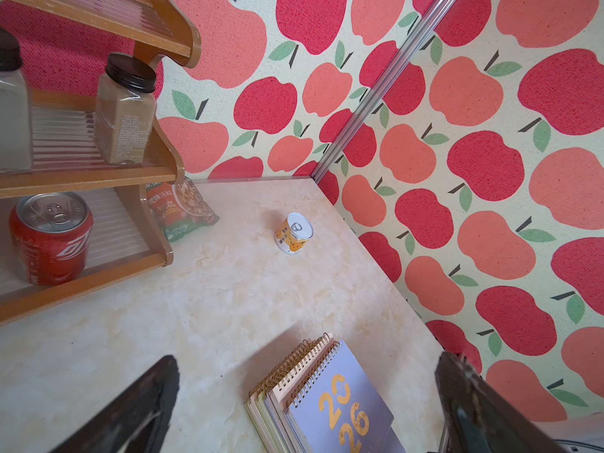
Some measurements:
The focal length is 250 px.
[INFO] deeper object, the top calendar located at [341, 412] vs the spot at pixel [50, 225]: top calendar located at [341, 412]
[INFO] deeper object, the green packet located at [180, 211] vs the red can located at [49, 239]: green packet
[INFO] depth reading for the spot at pixel [442, 213] (cm): 75.1
[INFO] the spot at pixel [98, 66] depth estimate (cm): 35.1
[INFO] closest to lens, the spot at pixel [28, 125] or the spot at pixel [9, 366]: spot at pixel [28, 125]
[INFO] the spot at pixel [214, 277] camera range (cm): 46.1
